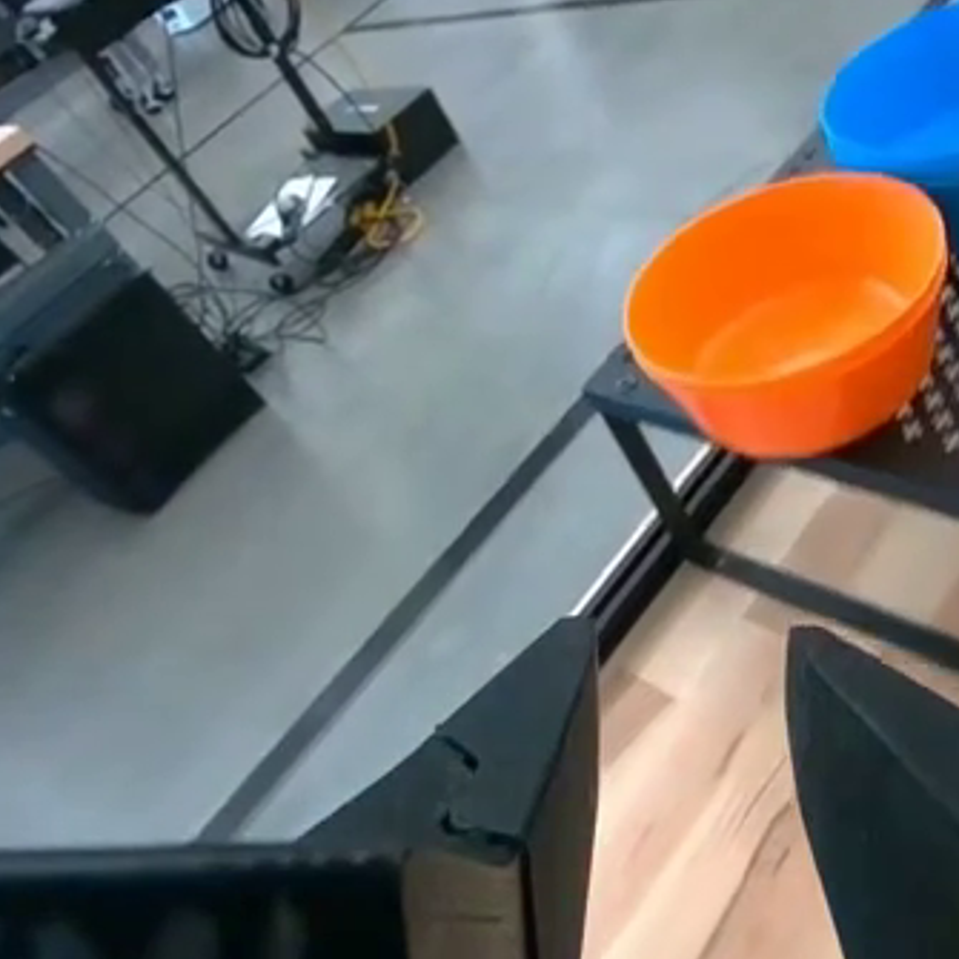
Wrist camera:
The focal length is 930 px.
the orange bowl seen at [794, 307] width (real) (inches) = 4.3
